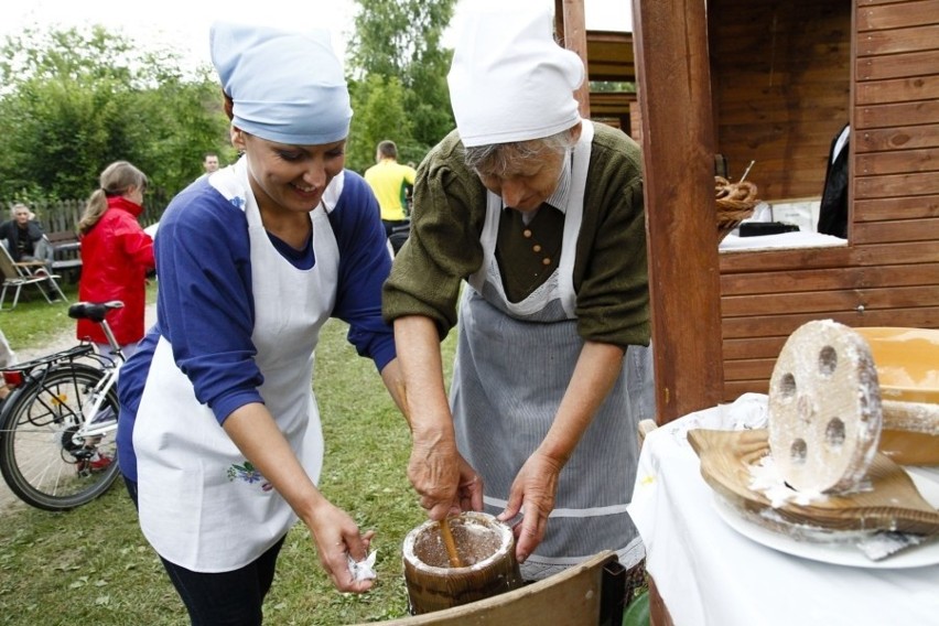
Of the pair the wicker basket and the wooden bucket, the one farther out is the wicker basket.
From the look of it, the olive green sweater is 208cm from the camera.
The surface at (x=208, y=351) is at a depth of 184cm.
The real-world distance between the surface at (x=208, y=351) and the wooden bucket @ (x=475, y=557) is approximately 58cm.
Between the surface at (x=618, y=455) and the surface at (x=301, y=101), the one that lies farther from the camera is the surface at (x=618, y=455).
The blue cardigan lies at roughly 187cm from the camera.
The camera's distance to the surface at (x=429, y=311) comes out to 203cm.
